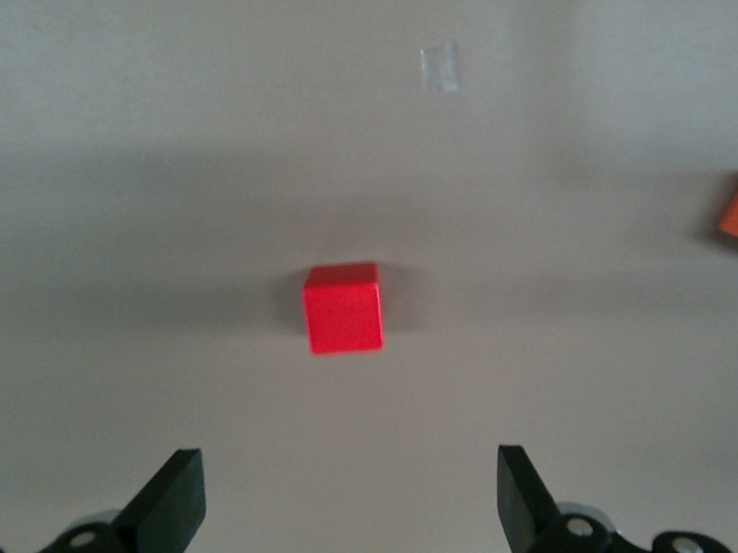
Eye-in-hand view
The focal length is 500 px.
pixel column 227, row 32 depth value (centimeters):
31.4
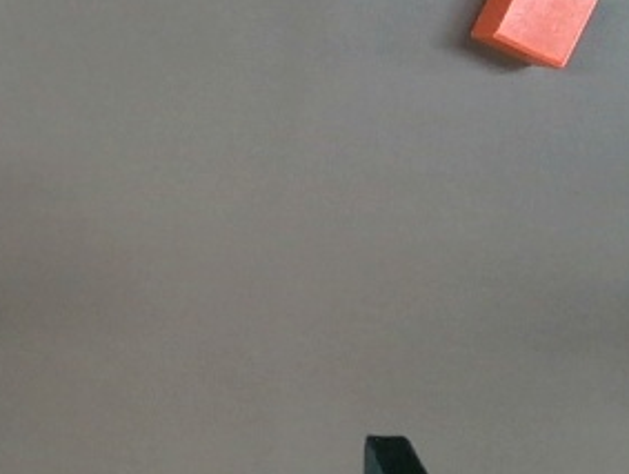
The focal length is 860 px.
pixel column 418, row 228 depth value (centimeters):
61.7
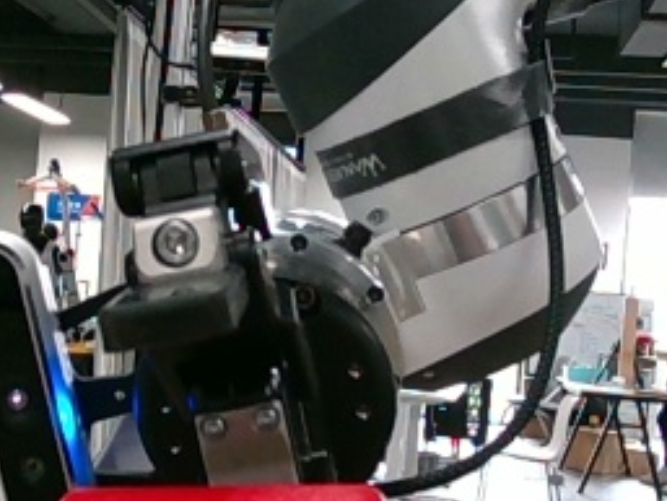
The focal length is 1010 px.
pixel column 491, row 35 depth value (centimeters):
38.6
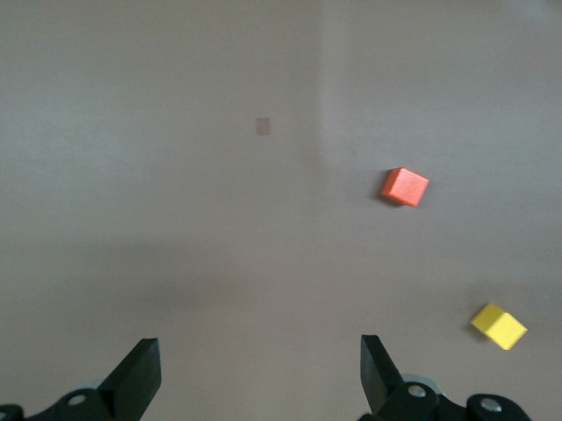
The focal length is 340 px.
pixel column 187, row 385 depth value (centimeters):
61.6
